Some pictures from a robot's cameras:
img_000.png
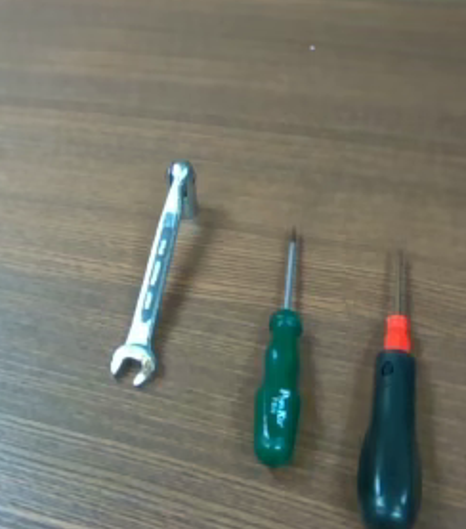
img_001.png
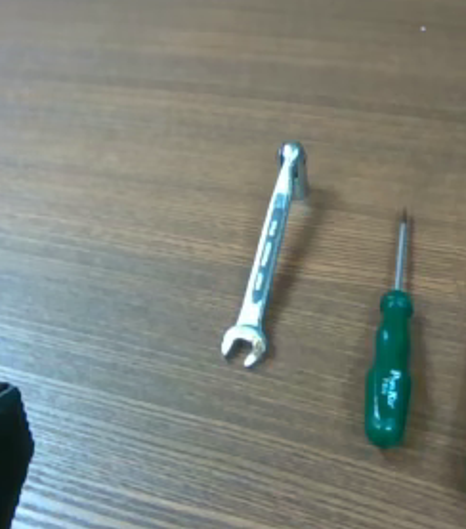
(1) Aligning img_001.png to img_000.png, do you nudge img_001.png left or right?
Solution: left
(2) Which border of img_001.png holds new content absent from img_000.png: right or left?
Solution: left
